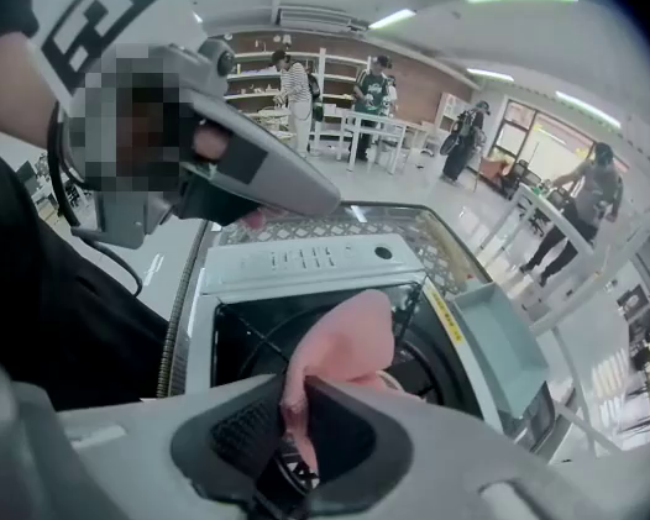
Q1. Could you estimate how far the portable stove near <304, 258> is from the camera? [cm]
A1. 20.1cm

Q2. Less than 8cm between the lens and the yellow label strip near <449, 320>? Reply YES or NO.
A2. NO

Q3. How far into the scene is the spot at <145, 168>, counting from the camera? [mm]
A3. 66mm

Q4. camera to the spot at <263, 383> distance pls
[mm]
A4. 80mm

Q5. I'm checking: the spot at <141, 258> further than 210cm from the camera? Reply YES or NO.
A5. NO

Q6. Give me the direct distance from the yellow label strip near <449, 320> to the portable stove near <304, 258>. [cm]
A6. 16.9cm

